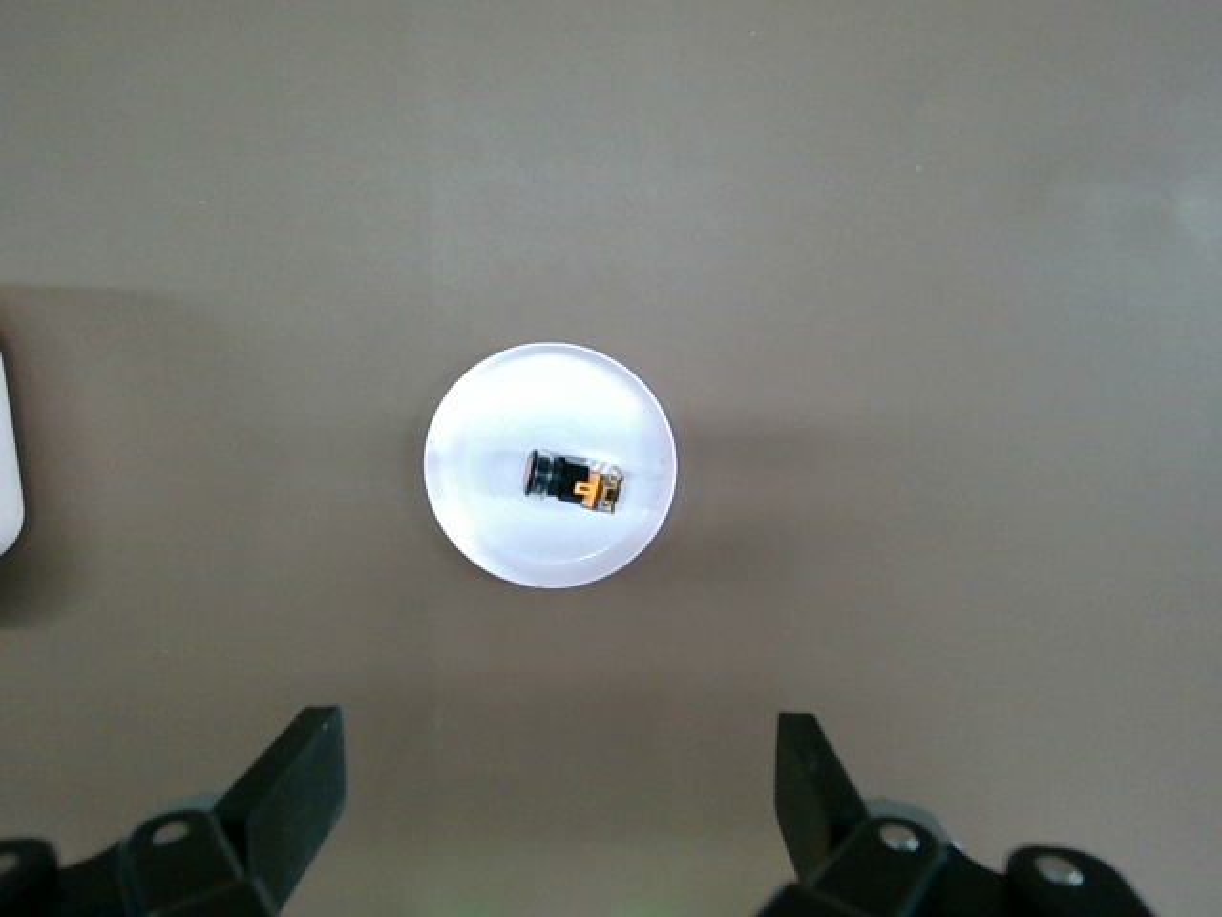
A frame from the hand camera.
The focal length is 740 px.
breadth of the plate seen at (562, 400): 186 millimeters
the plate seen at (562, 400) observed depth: 549 millimeters
